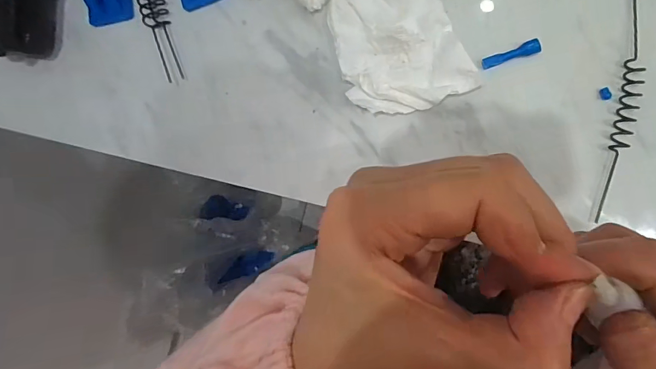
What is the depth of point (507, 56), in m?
0.26
